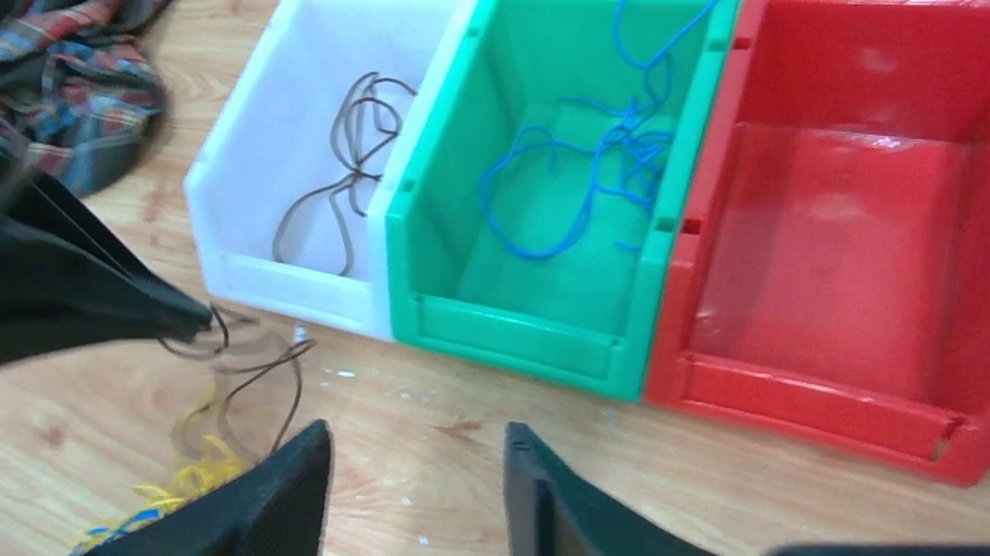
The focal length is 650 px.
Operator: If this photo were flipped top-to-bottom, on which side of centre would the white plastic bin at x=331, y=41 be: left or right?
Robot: Left.
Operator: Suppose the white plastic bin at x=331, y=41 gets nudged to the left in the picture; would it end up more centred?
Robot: No.
